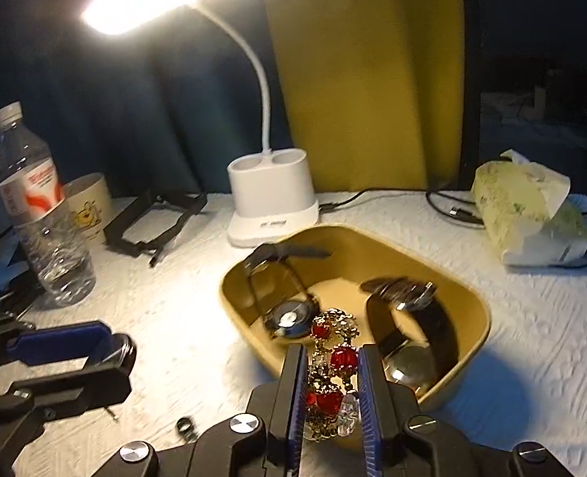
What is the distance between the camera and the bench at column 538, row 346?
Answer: The distance between the camera and the bench at column 538, row 346 comes out to 198mm.
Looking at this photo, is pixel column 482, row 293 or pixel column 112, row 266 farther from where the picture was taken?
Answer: Of pixel column 482, row 293 and pixel column 112, row 266, the one sitting further away is pixel column 112, row 266.
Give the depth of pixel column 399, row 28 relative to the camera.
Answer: In camera coordinates, pixel column 399, row 28 has a depth of 304mm.
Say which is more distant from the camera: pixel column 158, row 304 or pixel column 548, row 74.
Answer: As for pixel column 158, row 304 and pixel column 548, row 74, the farther away is pixel column 548, row 74.
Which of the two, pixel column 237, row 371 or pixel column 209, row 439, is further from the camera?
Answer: Between pixel column 237, row 371 and pixel column 209, row 439, the greater distance from the camera belongs to pixel column 237, row 371.
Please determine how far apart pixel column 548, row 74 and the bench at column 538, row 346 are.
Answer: Straight-line distance, pixel column 548, row 74 to the bench at column 538, row 346: 519mm.
